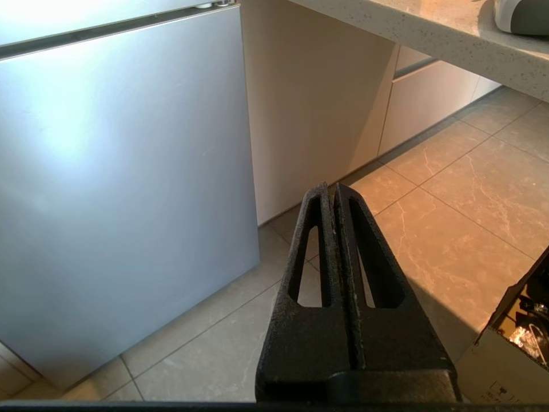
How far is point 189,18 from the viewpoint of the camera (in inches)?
24.79

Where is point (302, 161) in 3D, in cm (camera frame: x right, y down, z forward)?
(8.9, -14.1, 117.6)

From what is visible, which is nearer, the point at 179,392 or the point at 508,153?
the point at 179,392

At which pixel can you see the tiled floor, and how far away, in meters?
(448, 217), 1.336 meters

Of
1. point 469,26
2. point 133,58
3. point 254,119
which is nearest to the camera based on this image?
point 469,26

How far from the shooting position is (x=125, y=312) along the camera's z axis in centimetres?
93.2

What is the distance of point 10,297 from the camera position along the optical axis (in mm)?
716

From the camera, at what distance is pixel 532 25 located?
0.385 meters

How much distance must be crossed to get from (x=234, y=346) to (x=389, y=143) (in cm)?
94.5

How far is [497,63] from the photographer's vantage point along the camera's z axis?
1.328 feet

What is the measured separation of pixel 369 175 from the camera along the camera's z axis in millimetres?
1505

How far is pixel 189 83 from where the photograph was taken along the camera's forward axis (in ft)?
2.280

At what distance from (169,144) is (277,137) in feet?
1.223

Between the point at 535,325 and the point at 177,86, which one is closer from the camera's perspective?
the point at 177,86

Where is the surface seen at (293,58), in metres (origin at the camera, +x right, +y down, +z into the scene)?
(0.046, -0.362, 0.913)

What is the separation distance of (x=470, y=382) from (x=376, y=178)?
85.0cm

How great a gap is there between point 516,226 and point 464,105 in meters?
0.676

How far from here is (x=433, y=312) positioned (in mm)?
1078
